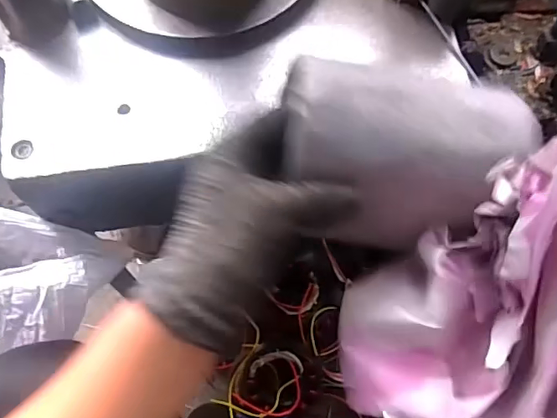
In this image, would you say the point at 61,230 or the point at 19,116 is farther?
the point at 61,230

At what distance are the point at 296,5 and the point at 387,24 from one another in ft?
0.315

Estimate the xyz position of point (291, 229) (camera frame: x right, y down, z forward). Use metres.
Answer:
(0.007, 0.013, 0.275)

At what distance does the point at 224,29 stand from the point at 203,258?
0.334m

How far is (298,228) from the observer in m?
0.279

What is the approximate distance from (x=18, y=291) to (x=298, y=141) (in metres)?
0.381

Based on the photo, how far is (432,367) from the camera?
1.008ft

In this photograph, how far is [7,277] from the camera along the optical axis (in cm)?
52.1

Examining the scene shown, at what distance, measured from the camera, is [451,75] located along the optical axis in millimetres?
513

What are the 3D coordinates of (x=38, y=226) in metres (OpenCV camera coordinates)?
(-0.256, 0.022, 0.532)

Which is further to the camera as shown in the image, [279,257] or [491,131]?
[491,131]

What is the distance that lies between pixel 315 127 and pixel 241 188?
0.199 feet

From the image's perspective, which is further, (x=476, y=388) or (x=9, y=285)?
(x=9, y=285)

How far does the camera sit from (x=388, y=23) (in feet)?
1.780

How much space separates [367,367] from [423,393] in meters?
0.038

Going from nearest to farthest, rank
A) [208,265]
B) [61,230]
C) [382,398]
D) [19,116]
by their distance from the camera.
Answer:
[208,265] → [382,398] → [19,116] → [61,230]

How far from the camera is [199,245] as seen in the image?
0.886 ft

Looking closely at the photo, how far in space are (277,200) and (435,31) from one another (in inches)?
14.19

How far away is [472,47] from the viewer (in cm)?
64.7

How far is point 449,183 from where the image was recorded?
317 millimetres

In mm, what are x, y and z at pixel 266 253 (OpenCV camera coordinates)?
(-6, 26, 267)

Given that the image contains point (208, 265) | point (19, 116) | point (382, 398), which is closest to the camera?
point (208, 265)

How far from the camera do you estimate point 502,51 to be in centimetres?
63.3
